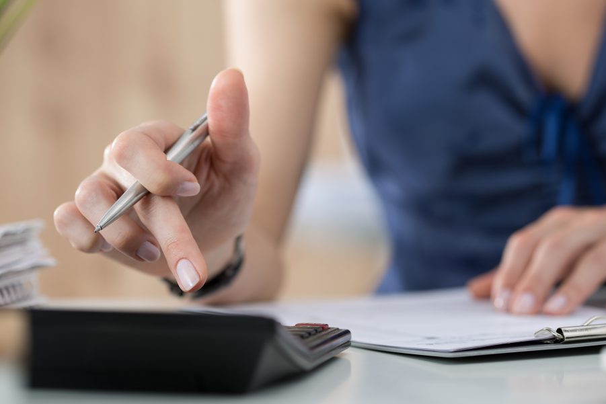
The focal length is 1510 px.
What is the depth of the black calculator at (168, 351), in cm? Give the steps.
Endpoints: (28, 343), (346, 349)
Physical size ≈ 13.8 cm
Size in pixels = √((346 − 28)² + (349 − 343)²) = 318 px
Depth = focal length × physical size ÷ size in pixels = 1510 × 13.8 ÷ 318 = 65.5 cm
